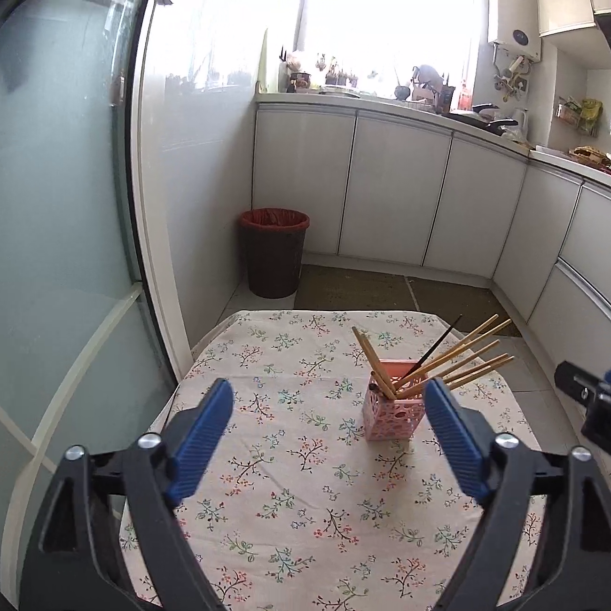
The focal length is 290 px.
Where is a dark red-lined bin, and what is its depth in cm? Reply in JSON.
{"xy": [271, 232], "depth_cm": 94.6}
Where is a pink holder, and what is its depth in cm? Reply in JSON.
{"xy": [386, 419], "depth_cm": 35.9}
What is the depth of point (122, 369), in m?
0.295
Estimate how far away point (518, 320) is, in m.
1.122
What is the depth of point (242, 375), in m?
0.468
